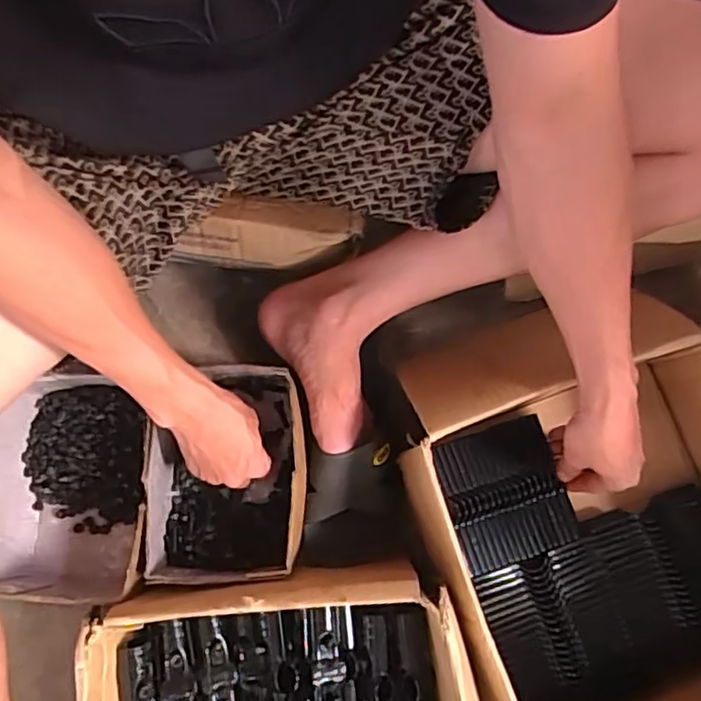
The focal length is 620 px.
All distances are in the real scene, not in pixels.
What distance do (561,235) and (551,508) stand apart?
32.1 cm

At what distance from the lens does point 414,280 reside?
0.563 metres

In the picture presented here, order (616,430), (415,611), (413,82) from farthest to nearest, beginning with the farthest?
(415,611), (616,430), (413,82)

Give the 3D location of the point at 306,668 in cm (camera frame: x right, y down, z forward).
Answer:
(-4.0, 28.7, 56.2)

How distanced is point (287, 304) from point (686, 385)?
41.1cm

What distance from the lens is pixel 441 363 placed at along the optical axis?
615 millimetres

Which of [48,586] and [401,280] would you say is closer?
[401,280]

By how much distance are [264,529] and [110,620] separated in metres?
0.171

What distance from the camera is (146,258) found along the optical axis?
1.768 feet

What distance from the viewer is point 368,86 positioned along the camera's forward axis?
1.558ft

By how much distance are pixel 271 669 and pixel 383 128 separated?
18.93 inches

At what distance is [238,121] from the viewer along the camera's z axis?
449mm

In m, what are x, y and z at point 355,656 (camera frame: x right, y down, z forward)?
(0.005, 0.282, 0.573)

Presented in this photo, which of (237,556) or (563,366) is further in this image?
(237,556)

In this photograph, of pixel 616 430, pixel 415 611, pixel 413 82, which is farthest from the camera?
pixel 415 611

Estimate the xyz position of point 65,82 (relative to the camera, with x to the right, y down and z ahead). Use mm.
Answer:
(-184, -173, 401)

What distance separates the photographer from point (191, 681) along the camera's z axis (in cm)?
57.5

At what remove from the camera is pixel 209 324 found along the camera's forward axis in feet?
2.314

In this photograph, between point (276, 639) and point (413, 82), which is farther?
point (276, 639)

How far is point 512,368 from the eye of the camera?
0.558 m

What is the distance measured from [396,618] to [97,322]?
37.4 cm

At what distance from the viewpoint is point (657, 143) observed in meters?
0.440

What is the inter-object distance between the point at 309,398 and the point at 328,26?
0.338 metres
